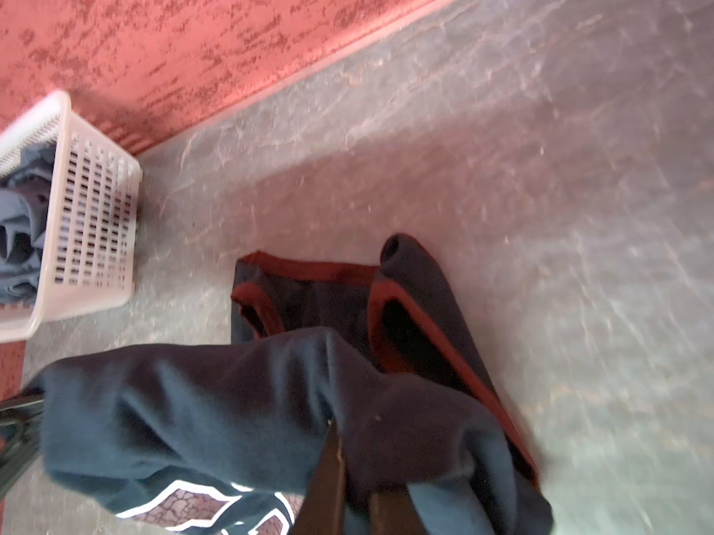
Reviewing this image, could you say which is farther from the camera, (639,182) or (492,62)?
(492,62)

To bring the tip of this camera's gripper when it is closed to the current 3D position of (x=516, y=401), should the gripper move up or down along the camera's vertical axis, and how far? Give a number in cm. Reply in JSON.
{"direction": "down", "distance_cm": 3.4}

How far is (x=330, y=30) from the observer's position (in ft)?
0.965

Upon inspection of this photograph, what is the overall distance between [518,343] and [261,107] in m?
0.336

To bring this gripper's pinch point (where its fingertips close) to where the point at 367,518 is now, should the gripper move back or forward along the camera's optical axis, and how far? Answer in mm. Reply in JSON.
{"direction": "back", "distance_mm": 31}

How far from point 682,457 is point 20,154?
755 millimetres

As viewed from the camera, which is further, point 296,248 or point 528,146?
point 296,248

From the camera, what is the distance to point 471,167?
9.02 inches

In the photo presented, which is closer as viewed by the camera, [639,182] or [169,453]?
[169,453]

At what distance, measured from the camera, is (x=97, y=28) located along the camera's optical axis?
0.894 ft

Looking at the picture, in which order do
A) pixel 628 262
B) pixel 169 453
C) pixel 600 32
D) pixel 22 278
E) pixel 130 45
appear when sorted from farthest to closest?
pixel 22 278 > pixel 130 45 > pixel 600 32 > pixel 628 262 > pixel 169 453

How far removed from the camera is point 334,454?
7.6 centimetres

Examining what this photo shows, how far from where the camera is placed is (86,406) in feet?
0.418

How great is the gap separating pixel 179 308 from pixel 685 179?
0.452 m

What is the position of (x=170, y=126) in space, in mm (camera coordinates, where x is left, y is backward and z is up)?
(266, -418, 188)

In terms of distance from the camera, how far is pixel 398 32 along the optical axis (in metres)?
0.271

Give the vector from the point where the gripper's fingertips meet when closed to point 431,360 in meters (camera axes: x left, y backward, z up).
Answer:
(-0.055, -0.117, -0.012)

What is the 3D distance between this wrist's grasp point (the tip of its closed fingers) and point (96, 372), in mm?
121

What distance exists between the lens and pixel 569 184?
0.199 m

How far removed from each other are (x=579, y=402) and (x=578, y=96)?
0.609 ft

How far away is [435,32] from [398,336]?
242mm

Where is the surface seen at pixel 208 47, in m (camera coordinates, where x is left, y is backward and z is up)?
(0.154, -0.301, 0.213)

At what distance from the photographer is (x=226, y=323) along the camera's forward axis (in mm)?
320

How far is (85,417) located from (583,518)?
10.32 inches

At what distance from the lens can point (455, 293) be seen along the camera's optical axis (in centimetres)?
22.3

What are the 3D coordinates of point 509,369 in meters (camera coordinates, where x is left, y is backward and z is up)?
(-0.101, -0.203, -0.063)

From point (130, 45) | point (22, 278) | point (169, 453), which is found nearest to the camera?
point (169, 453)
